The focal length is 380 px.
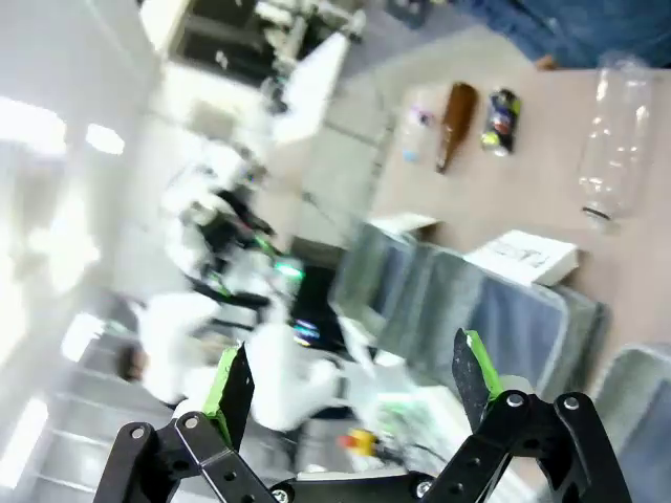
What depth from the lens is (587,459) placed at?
0.071 m

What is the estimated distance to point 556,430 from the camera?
0.088 meters

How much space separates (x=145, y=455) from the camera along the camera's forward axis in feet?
0.286

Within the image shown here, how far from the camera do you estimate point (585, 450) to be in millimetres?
74

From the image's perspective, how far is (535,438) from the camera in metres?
0.091

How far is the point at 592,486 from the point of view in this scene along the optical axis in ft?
0.211

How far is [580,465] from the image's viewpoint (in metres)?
0.071

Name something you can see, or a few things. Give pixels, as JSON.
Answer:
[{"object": "Pepsi can", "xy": [502, 116]}]

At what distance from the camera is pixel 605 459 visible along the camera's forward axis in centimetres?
6.9
